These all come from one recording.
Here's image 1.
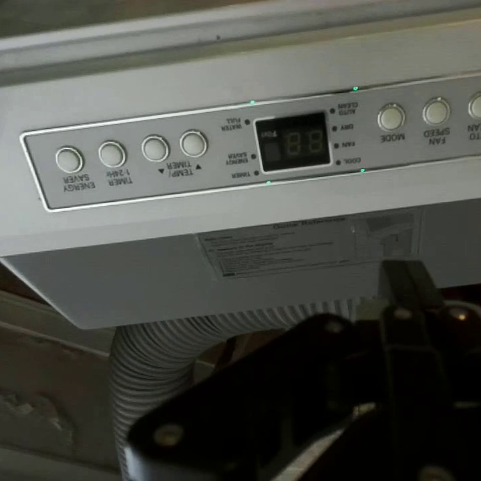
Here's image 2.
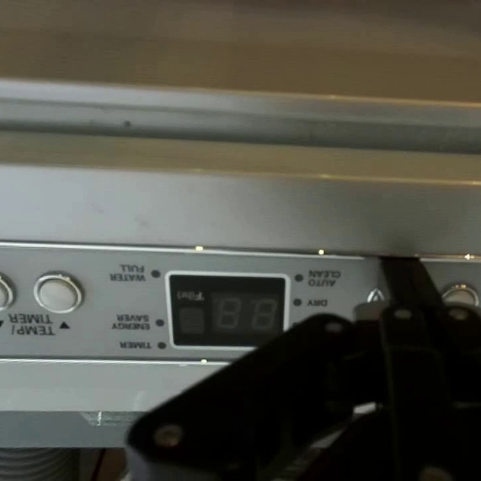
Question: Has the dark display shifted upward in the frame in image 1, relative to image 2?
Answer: yes

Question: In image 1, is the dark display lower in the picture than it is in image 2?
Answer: no

